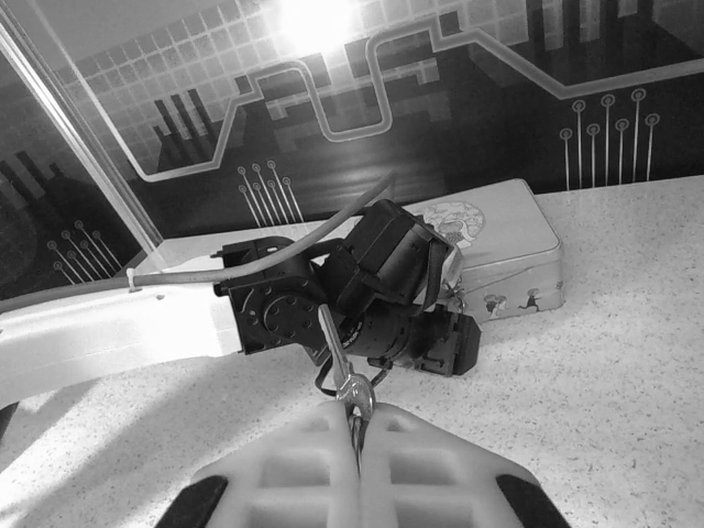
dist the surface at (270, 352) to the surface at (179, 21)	58 cm.
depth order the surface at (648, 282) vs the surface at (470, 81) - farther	The surface at (470, 81).
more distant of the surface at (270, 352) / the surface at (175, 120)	The surface at (175, 120).
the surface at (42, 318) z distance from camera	27 cm.
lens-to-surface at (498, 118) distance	67 cm.
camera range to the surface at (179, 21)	72 cm.
